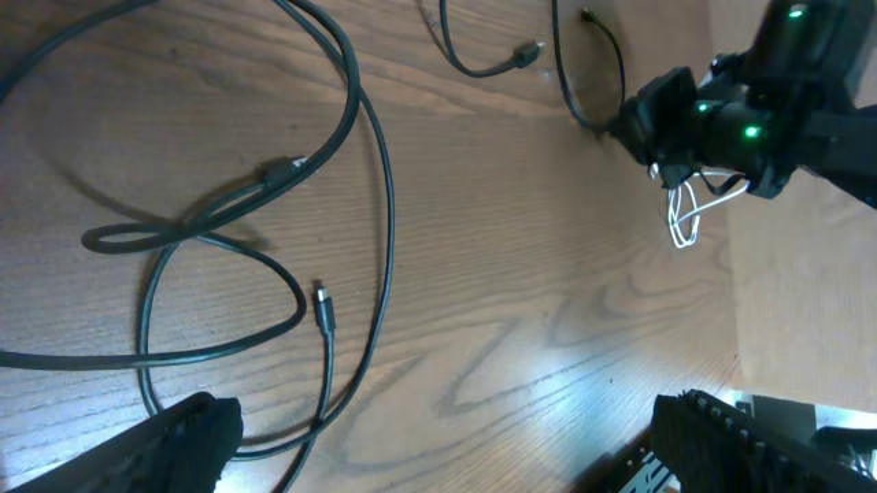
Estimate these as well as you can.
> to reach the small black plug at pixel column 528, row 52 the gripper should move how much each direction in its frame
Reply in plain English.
Move the gripper 80 millimetres right, 54 millimetres up and 377 millimetres forward.
